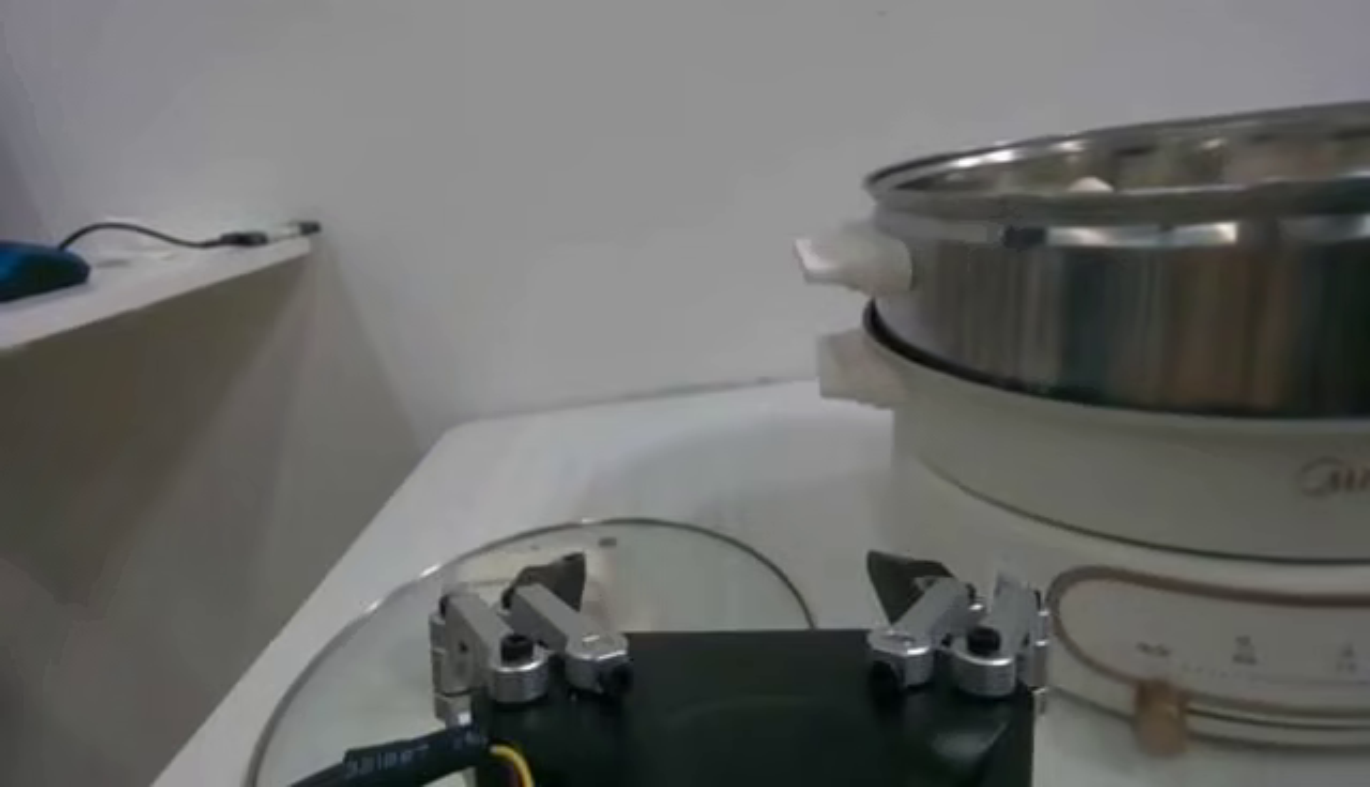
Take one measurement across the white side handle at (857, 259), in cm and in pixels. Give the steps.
True size ≈ 4.8 cm
Endpoints: (801, 266), (909, 254)
Size in the image = √((909 − 801)² + (266 − 254)²) = 109 px
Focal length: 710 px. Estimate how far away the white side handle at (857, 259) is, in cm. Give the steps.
Distance from the camera = focal length × true size ÷ size in the image = 710 × 4.8 ÷ 109 = 31.3 cm
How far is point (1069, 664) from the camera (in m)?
0.293
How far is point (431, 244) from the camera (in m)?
0.681
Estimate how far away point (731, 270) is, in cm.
68.2
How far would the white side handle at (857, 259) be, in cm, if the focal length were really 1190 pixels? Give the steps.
Distance from the camera = focal length × true size ÷ size in the image = 1190 × 4.8 ÷ 109 = 52.4 cm
